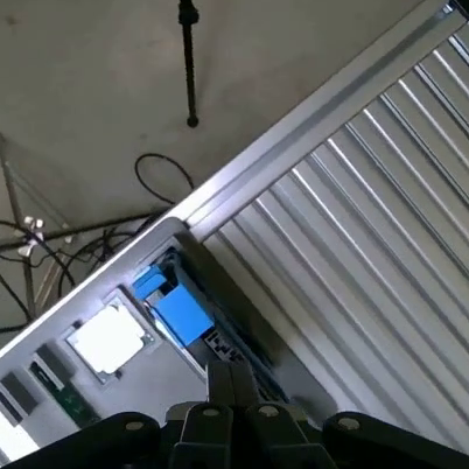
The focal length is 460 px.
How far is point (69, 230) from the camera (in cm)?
93.3
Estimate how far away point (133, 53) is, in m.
1.247
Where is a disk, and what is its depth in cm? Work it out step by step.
Pixel: (112, 338)
Opposite edges: (86, 359), (135, 318)
Size in pixels = √((135 − 86)² + (359 − 318)²) = 64 px
Physical size ≈ 5.1 cm
Depth = focal length × physical size / size in pixels = 460 × 5.1 / 64 = 36.7 cm
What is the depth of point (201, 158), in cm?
123.9
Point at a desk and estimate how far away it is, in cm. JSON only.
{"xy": [429, 210], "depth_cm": 38.6}
